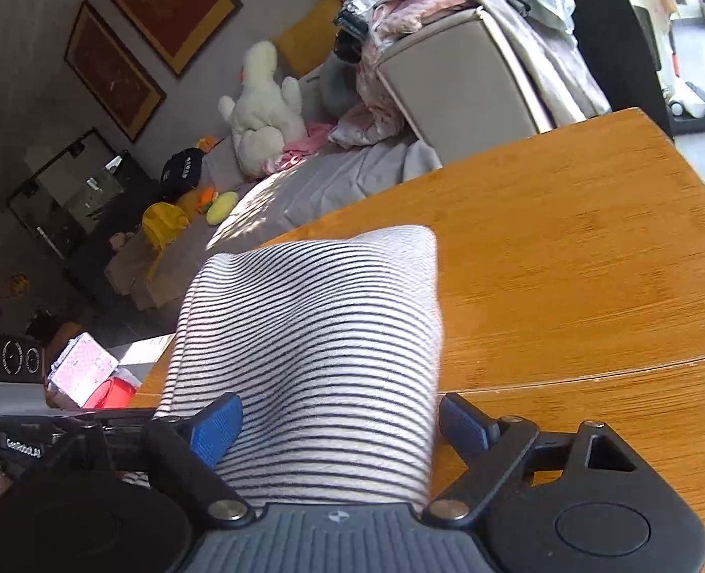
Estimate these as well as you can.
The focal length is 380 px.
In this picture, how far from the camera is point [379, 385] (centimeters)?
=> 11.3
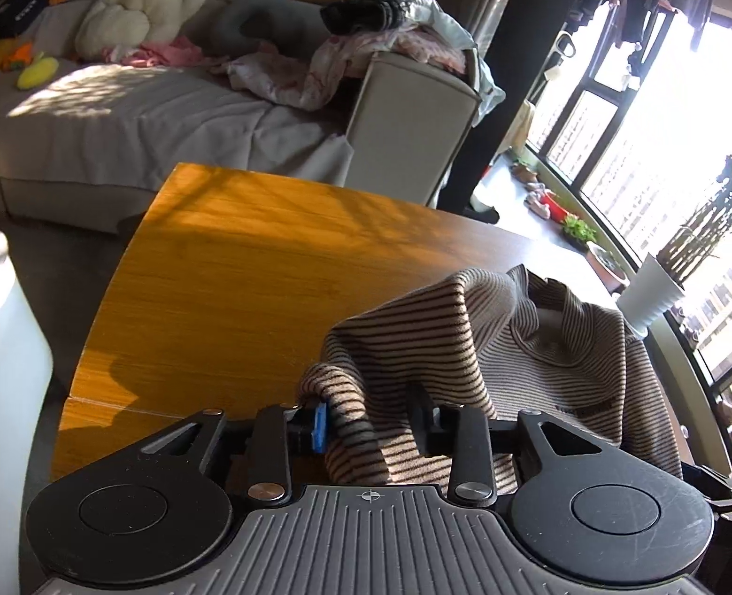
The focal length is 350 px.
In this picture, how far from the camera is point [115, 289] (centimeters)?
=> 19.6
